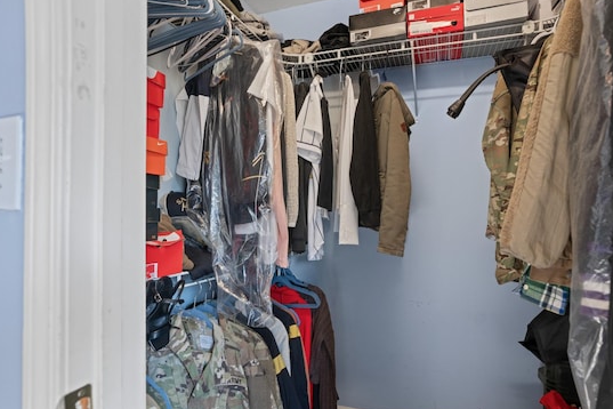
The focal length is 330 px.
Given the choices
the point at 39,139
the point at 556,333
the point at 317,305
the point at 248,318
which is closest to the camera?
the point at 39,139

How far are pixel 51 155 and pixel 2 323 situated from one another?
23 cm

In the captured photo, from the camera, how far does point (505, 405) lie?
1686mm

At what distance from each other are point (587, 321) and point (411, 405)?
63.3 inches

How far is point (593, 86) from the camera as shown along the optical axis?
58cm

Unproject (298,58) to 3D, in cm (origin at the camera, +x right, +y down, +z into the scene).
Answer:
(-4, -75, 171)

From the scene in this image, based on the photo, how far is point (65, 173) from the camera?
1.32 ft

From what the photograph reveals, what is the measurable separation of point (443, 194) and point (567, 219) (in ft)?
3.88

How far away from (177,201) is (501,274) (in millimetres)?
1201

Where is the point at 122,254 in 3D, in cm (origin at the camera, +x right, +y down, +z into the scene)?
(-26, 7, 47)

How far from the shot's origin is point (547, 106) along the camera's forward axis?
67cm

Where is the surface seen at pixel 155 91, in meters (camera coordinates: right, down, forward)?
(-0.53, -0.40, 1.17)

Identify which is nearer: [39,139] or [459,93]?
[39,139]

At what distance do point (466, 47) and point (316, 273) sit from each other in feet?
4.80

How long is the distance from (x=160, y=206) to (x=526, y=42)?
1768 millimetres

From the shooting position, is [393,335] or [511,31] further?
[393,335]

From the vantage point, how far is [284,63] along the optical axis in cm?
171

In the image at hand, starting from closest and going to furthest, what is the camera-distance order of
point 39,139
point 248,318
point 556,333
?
point 39,139 → point 556,333 → point 248,318

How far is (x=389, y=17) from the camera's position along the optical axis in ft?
5.16

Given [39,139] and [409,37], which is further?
[409,37]

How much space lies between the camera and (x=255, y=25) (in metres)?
1.54

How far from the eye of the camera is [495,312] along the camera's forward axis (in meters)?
1.71

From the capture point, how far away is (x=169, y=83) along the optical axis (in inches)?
54.8
